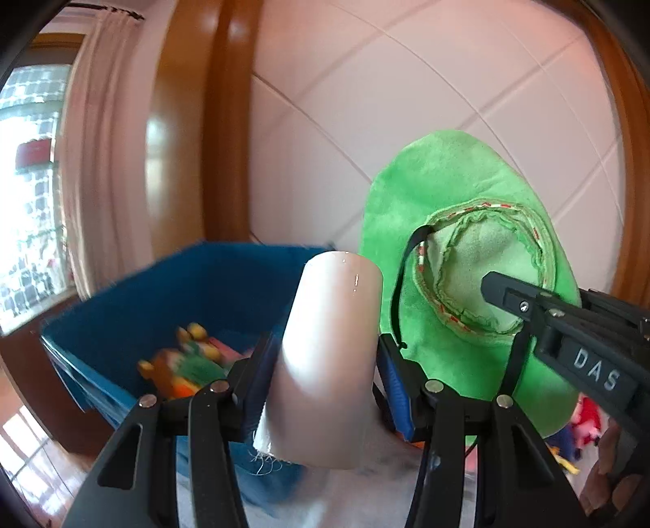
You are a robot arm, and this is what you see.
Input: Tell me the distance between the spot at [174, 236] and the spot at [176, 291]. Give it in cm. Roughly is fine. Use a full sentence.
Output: The 3D distance between the spot at [174, 236] and the spot at [176, 291] comes to 29 cm.
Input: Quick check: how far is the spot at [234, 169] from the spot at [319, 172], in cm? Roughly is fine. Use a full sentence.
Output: The spot at [234, 169] and the spot at [319, 172] are 25 cm apart.
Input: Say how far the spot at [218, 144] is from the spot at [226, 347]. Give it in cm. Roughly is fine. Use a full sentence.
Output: The distance from the spot at [218, 144] to the spot at [226, 347] is 57 cm.
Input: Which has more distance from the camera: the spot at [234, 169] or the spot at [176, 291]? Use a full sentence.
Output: Given the spot at [176, 291] and the spot at [234, 169], the farther one from the lens is the spot at [234, 169].
